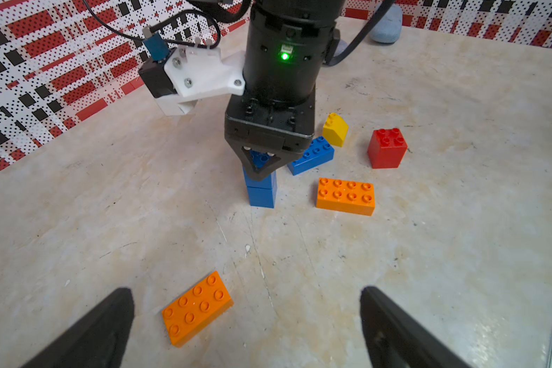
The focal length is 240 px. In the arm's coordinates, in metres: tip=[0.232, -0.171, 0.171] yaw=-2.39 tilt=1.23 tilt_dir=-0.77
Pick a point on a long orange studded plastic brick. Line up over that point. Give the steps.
Long orange studded plastic brick: pixel (196, 307)
Where the gripper would land: (272, 355)
Error right in the picture ≈ -0.068 m
Error up in the picture ≈ 0.035 m
Picture right, in the arm's axes = (cos(yaw), sin(yaw)) = (cos(-2.39), sin(-2.39)) = (-0.731, -0.683)
Picture up, in the arm's axes = (-sin(yaw), cos(yaw)) = (0.683, -0.731)
Move = error right · picture right + error up · picture up = -0.068 · (-0.731, -0.683) + 0.035 · (0.683, -0.731) = (0.074, 0.021) m
Goal = tip + move = (0.232, -0.171) + (0.074, 0.021) = (0.306, -0.150) m
Distance to move = √(0.074² + 0.021²) = 0.077 m
Already lined up (within 0.02 m)? 0.077 ≥ 0.02, so no
